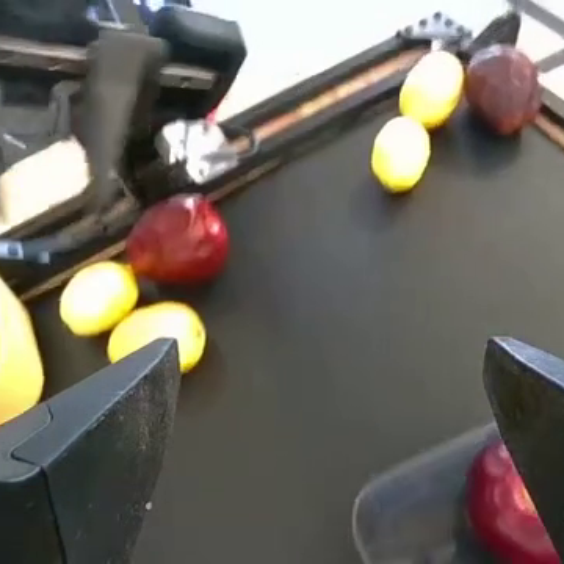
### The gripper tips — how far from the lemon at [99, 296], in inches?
14.4 inches.

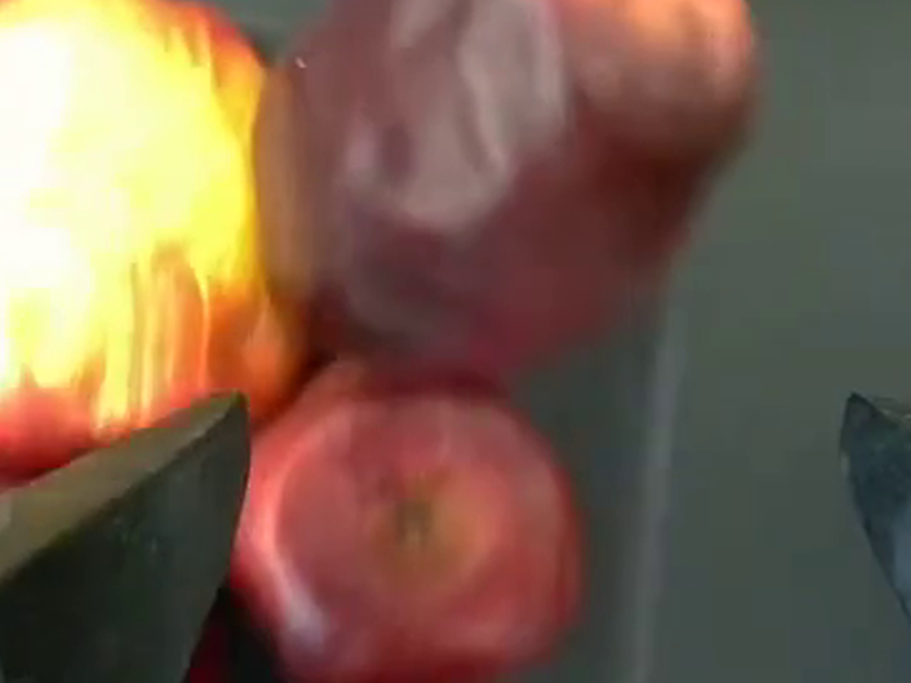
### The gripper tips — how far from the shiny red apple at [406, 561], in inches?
1.3 inches.

